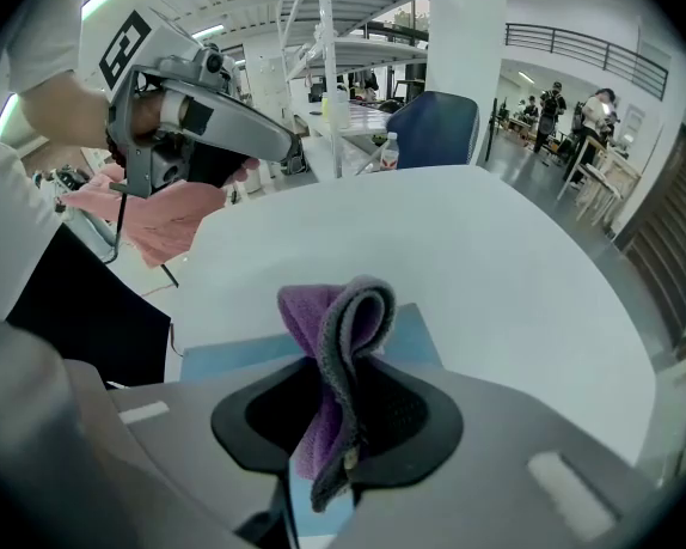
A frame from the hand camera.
**Could you check if the cloth at x=340, y=323 is closer to the camera than 5 cm? (Y/N)
It may not be in the frame, in which case answer "unknown".**
N

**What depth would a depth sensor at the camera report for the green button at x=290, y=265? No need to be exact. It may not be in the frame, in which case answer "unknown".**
unknown

